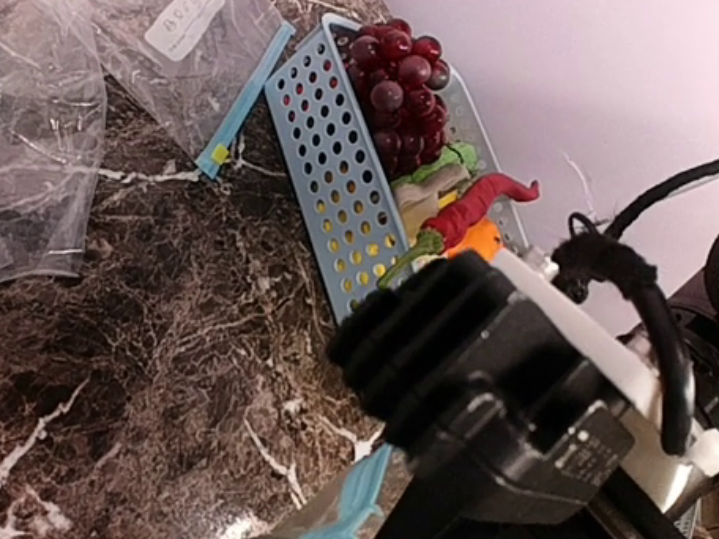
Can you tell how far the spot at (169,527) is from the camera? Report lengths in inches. Close to 9 in.
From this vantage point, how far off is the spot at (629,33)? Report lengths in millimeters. Its depth is about 596 mm.
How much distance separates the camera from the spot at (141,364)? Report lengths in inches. Roughly 10 in.
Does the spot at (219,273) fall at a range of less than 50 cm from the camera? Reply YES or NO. YES
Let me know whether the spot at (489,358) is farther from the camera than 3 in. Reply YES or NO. NO
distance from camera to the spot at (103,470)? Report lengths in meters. That's 0.23 m.
